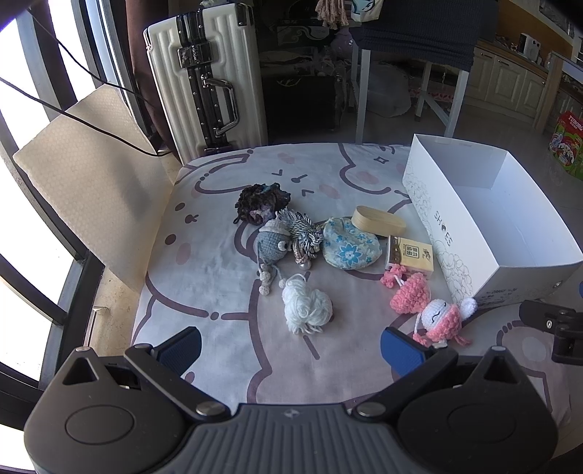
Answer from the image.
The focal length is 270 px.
1. What distance is the surface at (x=321, y=274) from the camera at?
1: 665 mm
2: 140 mm
3: 396 mm
4: 236 mm
3: 396 mm
2. Tell me the distance from the viewpoint to the surface at (x=270, y=276).
1: 108 mm
2: 205 mm
3: 57 mm
4: 390 mm
4: 390 mm
3. depth from camera for the surface at (x=154, y=98)
1: 534 mm
2: 835 mm
1: 534 mm
4. Camera-to-surface at (x=336, y=35) range?
1: 608 mm
2: 1485 mm
3: 389 mm
4: 950 mm
4: 950 mm
5. Estimate the camera's range to the surface at (x=300, y=285).
1: 338 mm
2: 564 mm
1: 338 mm
6. Judging by depth only, is the surface at (x=202, y=172) nearer to the viewer than the surface at (x=483, y=121)?
1: No
2: Yes
2: Yes
7. Let me check the distance from the surface at (x=202, y=172) to the surface at (x=300, y=285).
1: 393 mm
2: 580 mm
1: 393 mm
